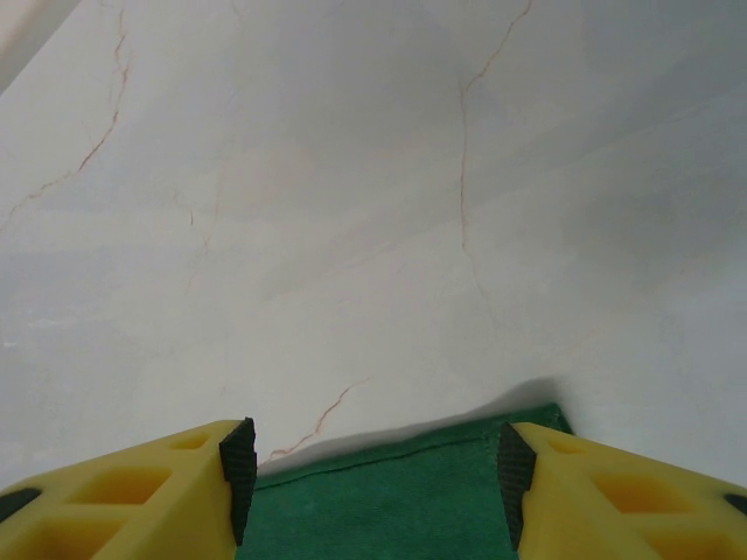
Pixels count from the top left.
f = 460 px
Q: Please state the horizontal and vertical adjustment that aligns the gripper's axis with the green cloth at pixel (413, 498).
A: right 1.3 cm; down 6.9 cm
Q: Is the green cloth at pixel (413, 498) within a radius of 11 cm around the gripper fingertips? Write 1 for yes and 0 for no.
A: 1
